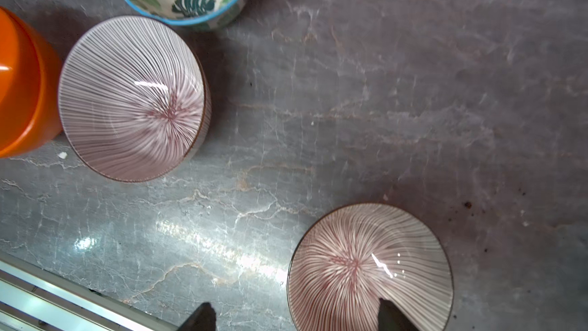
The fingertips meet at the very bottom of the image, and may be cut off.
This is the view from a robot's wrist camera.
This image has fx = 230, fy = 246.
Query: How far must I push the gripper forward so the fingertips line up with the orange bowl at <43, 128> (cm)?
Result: 11 centimeters.
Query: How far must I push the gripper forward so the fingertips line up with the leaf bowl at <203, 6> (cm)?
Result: 19 centimeters.
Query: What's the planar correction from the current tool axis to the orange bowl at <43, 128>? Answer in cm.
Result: Left: 20 centimeters; up: 5 centimeters.
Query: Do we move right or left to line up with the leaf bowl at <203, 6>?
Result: Left.
